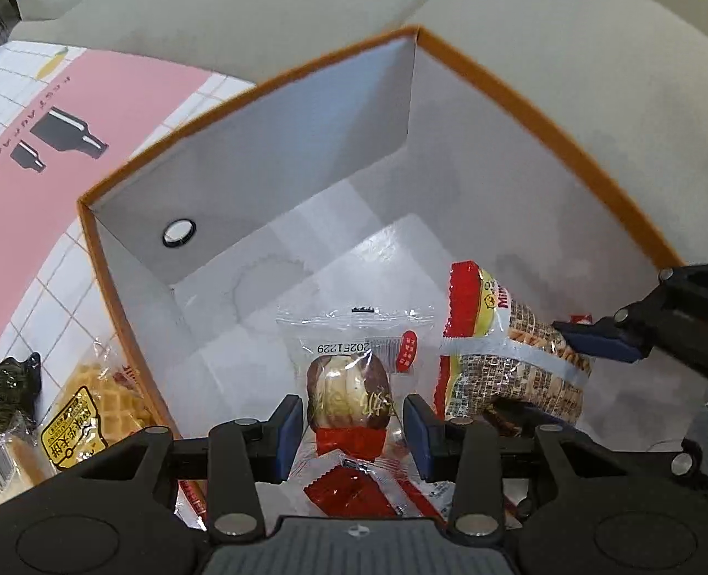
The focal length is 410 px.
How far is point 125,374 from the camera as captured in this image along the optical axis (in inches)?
8.64

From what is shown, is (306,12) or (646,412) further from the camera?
(306,12)

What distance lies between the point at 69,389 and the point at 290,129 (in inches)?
8.23

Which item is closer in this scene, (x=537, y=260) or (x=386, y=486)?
(x=386, y=486)

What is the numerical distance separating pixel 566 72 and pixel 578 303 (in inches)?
10.47

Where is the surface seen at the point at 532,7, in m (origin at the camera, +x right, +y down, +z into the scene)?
(0.216, -0.345, 0.380)

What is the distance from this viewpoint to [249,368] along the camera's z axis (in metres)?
0.242

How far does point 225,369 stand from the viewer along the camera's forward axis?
9.54 inches

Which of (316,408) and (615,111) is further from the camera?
(615,111)

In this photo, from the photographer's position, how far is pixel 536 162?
195 millimetres

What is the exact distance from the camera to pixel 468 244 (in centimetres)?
26.7

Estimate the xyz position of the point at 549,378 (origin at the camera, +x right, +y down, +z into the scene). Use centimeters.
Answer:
(8.6, 3.9, 16.2)

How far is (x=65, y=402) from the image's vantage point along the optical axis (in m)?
0.204

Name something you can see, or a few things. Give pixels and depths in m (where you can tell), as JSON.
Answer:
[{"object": "clear-wrapped cake", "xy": [348, 379]}, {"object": "grey sofa", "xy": [548, 78], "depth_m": 0.331}, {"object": "dark crinkled packet", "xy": [0, 388]}, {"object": "orange-edged box", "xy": [256, 204], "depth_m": 0.254}, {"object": "waffle pack", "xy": [91, 408], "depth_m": 0.200}]

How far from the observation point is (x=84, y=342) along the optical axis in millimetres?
253

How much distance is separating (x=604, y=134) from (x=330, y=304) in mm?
288

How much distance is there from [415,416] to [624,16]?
623 millimetres

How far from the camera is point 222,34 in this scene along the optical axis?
15.22 inches
